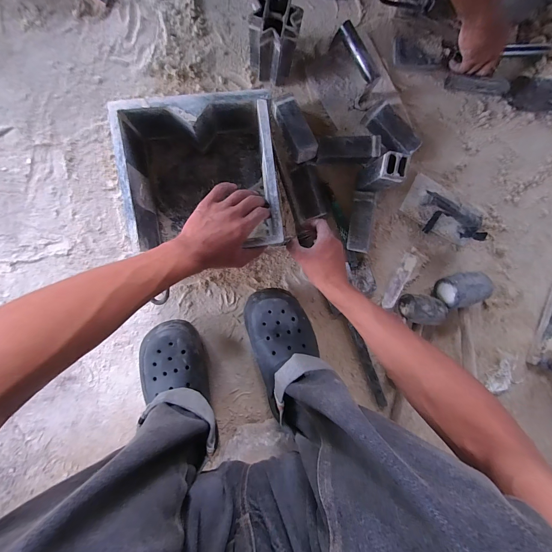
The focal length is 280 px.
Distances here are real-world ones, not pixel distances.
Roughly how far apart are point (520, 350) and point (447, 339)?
6.98 inches

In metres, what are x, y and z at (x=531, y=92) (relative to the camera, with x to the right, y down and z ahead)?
(0.530, -0.380, 0.576)

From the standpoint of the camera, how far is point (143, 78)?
0.515m

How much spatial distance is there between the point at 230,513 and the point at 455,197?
2.217 ft

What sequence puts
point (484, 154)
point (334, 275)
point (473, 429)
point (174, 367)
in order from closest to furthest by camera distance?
point (473, 429) < point (334, 275) < point (174, 367) < point (484, 154)

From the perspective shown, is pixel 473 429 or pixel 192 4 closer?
pixel 473 429

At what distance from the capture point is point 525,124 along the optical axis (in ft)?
1.951

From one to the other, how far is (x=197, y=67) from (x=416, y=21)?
16.96 inches

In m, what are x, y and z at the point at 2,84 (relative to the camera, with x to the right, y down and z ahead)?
(-0.484, -0.338, 0.490)

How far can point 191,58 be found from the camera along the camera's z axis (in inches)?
20.23

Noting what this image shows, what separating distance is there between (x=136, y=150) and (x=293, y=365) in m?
0.423

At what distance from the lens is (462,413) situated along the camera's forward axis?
0.282 meters

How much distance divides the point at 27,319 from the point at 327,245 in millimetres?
352

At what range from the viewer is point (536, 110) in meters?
0.588

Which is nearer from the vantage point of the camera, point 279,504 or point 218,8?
point 279,504

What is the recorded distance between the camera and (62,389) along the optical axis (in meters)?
0.527

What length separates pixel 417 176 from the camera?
1.864ft

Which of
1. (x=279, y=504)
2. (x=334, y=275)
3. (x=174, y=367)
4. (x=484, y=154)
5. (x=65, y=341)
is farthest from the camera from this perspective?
(x=484, y=154)

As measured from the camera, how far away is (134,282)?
0.277 metres

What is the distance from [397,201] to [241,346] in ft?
1.438

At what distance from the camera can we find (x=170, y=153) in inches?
20.14

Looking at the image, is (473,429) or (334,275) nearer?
(473,429)

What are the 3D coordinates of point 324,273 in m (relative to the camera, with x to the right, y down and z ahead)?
(0.072, -0.004, 0.412)
